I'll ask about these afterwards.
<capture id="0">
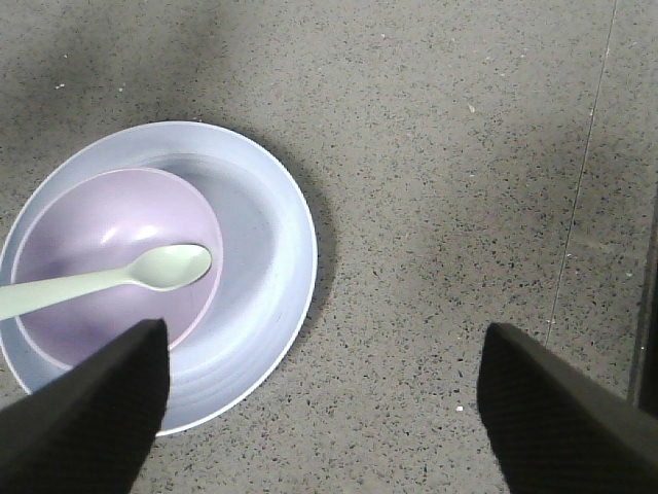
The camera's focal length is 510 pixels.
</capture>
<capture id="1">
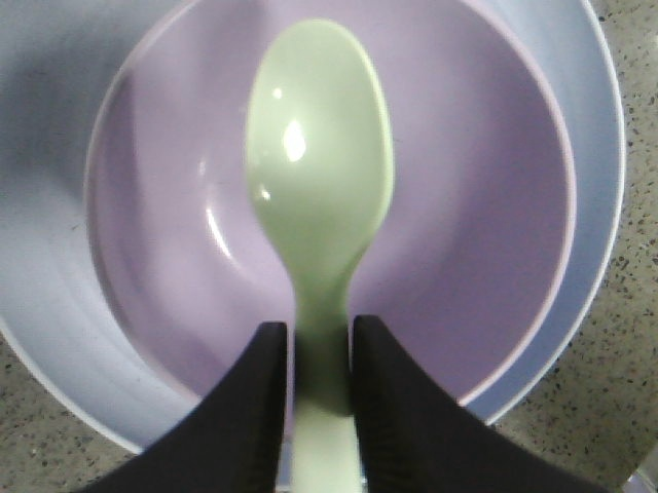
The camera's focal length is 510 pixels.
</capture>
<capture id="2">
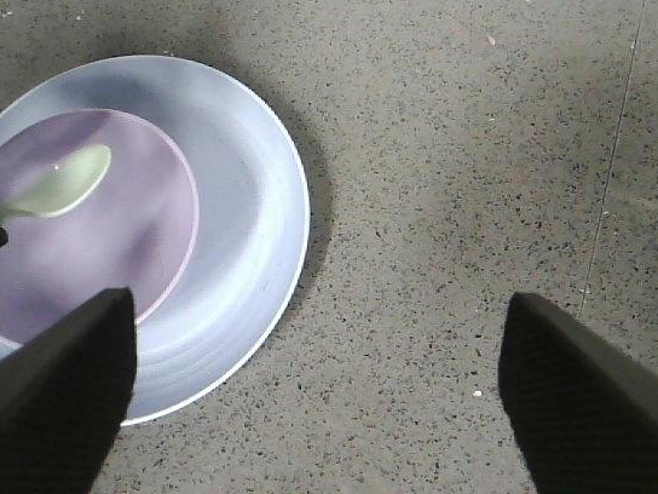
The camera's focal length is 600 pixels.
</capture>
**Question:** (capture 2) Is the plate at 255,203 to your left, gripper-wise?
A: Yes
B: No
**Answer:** A

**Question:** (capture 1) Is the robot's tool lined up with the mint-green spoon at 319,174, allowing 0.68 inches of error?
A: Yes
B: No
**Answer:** B

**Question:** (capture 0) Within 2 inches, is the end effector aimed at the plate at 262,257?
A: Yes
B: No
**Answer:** B

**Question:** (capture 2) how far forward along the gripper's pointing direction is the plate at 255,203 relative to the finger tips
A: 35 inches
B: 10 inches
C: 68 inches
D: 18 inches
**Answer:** B

